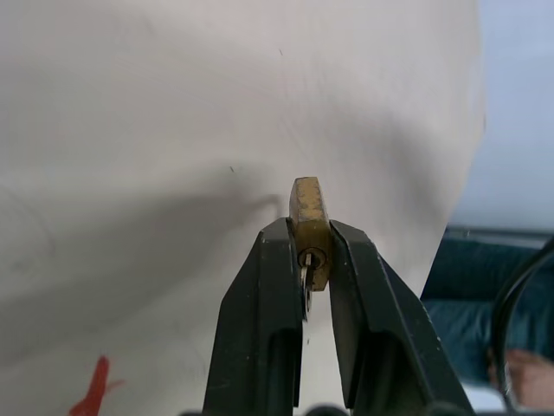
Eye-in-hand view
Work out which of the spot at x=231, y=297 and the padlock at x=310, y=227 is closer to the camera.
Closer: the spot at x=231, y=297
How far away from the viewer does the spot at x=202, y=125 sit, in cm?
Its depth is about 10.1 cm.
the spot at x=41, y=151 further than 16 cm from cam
no
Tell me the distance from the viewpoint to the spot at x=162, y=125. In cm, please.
9.1 cm or so.
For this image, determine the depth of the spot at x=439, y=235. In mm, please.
Maybe 323 mm.
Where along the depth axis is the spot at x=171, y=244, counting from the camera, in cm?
Roughly 9.4 cm from the viewpoint.
